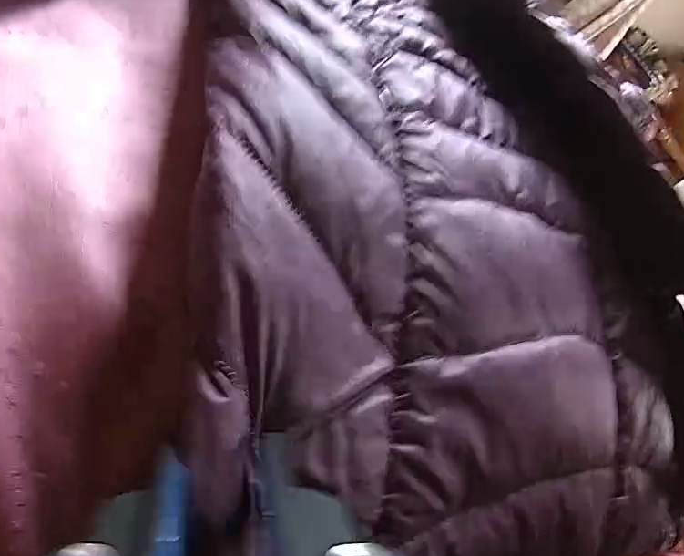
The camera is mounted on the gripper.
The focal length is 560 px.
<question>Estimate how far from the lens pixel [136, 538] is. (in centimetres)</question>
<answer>7.8 centimetres</answer>
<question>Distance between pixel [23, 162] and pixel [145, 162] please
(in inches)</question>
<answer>1.6 inches</answer>
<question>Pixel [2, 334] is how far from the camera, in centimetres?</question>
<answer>10.6 centimetres</answer>
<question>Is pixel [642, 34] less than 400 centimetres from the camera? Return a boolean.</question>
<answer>true</answer>
